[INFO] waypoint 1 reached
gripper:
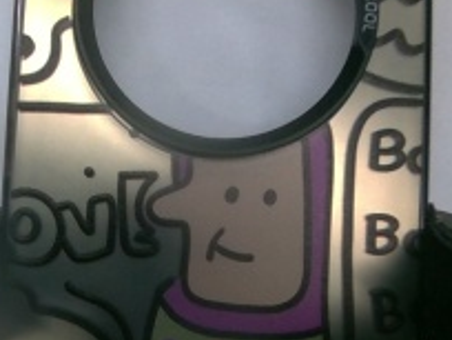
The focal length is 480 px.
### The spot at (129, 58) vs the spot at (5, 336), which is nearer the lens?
spot at (5, 336)

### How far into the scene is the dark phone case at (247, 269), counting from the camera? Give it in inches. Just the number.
3.1

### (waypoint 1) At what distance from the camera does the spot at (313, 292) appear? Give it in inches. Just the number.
3.2

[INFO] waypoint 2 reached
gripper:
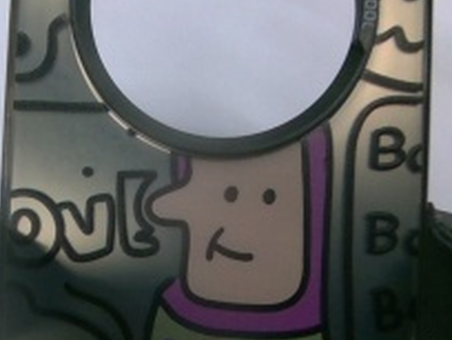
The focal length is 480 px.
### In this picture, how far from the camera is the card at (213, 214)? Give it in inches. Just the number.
3.1

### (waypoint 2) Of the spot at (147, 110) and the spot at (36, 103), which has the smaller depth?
spot at (36, 103)

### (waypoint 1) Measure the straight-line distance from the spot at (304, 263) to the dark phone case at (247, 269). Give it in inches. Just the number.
0.4

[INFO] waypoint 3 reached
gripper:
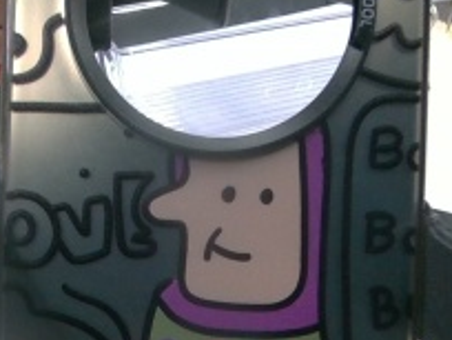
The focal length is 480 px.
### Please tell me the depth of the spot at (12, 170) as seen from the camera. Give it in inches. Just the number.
3.0

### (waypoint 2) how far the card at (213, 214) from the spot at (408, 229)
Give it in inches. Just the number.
1.3

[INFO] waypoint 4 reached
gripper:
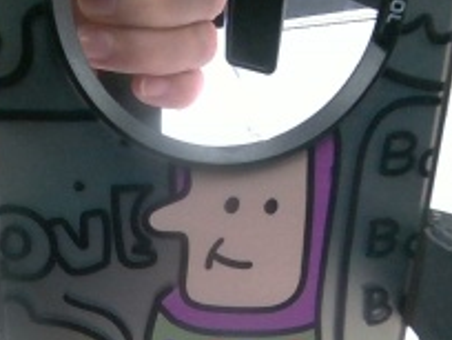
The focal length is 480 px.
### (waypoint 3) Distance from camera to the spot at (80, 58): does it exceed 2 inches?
yes

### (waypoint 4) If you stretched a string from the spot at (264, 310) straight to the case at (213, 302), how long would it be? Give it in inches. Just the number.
0.4

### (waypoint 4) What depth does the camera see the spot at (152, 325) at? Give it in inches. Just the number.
3.1

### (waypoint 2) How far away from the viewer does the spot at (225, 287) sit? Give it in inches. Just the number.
3.1

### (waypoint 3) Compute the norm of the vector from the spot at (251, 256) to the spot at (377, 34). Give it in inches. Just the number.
1.6

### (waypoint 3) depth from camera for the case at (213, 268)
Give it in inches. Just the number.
3.1

